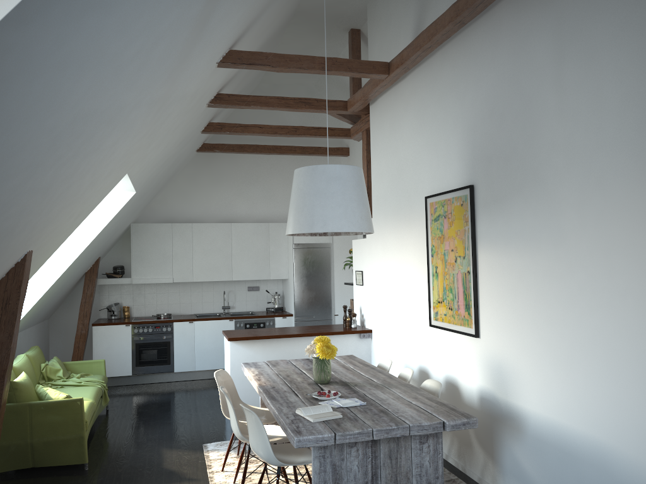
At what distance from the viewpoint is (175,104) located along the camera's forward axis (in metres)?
4.70

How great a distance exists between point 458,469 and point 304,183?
8.76 feet

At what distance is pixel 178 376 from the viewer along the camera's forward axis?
27.1 ft

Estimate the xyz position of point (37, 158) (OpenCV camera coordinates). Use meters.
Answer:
(-1.41, -0.41, 2.77)

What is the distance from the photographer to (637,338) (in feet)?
9.33

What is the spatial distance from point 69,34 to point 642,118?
2.64m

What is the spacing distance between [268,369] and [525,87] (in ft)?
10.2

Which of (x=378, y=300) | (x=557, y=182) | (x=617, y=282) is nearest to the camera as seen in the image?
(x=617, y=282)

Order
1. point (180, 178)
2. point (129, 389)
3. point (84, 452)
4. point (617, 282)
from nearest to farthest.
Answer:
1. point (617, 282)
2. point (84, 452)
3. point (129, 389)
4. point (180, 178)

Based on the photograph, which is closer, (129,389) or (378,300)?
(378,300)

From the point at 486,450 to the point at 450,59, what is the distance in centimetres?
314

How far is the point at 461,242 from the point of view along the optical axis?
14.7 feet

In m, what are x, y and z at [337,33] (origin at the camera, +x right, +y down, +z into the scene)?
(0.19, -2.78, 7.44)

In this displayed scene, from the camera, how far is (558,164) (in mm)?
3401

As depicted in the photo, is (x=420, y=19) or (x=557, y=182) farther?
(x=420, y=19)

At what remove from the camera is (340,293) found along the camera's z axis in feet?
29.3

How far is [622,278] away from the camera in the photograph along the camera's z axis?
2.93m

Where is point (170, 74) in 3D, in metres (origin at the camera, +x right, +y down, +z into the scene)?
(-1.04, -1.14, 3.80)

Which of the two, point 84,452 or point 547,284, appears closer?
point 547,284

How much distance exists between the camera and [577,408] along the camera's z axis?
3270 millimetres

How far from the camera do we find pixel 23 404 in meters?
4.69

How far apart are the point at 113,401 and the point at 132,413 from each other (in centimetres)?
71

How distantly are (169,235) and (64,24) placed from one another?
674 cm
